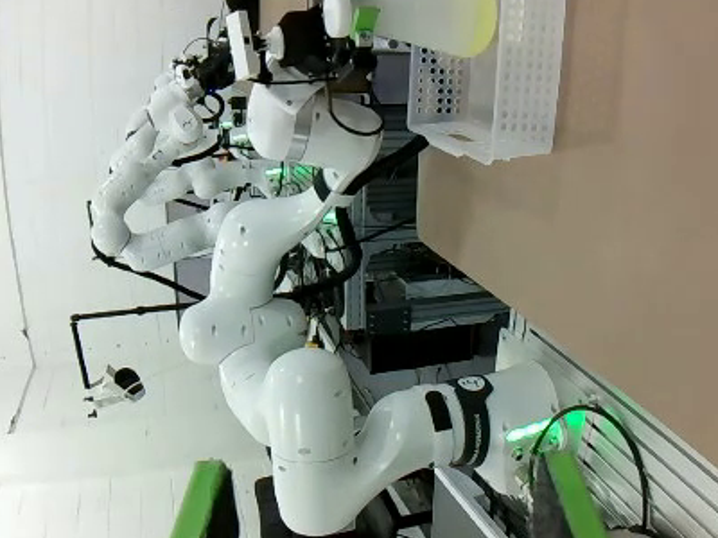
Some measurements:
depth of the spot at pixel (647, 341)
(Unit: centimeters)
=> 50.3 cm
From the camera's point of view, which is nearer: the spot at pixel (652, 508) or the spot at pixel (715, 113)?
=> the spot at pixel (715, 113)
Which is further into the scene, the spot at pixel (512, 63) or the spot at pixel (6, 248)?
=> the spot at pixel (6, 248)
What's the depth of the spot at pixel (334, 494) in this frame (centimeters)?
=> 79.7 cm
